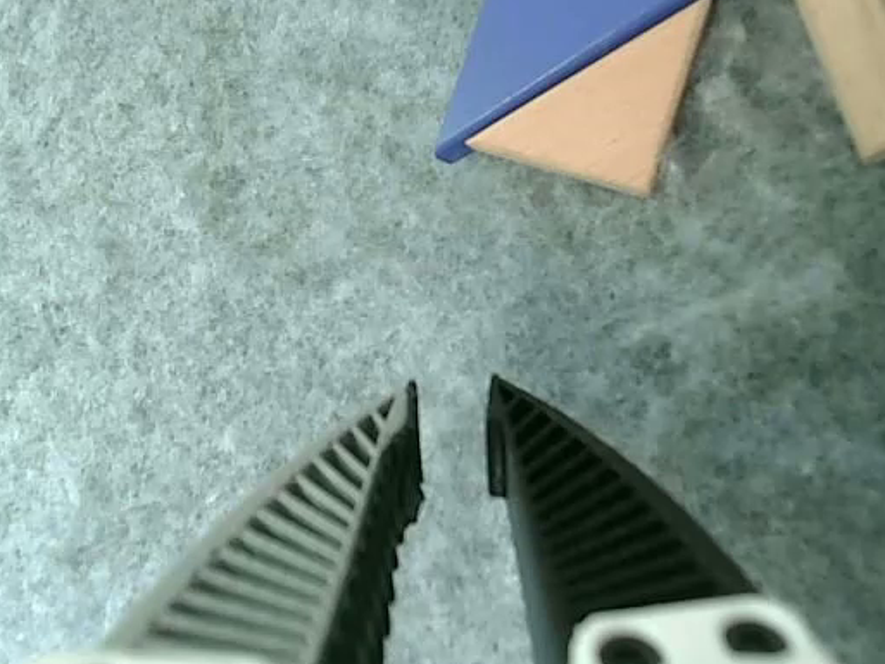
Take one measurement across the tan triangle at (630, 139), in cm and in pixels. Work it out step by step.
Physical size ≈ 2.3 cm
Edge pixels: (587, 68), (654, 179)
Apparent size = √((654 − 587)² + (179 − 68)²) = 130 px
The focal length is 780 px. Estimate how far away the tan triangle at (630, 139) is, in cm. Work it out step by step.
Distance from the camera = focal length × physical size / apparent size = 780 × 2.3 / 130 = 13.8 cm
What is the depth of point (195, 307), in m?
0.18
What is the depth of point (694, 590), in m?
0.08
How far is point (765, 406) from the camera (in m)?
0.13
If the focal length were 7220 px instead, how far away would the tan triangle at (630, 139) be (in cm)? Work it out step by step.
Distance from the camera = focal length × physical size / apparent size = 7220 × 2.3 / 130 = 127.7 cm
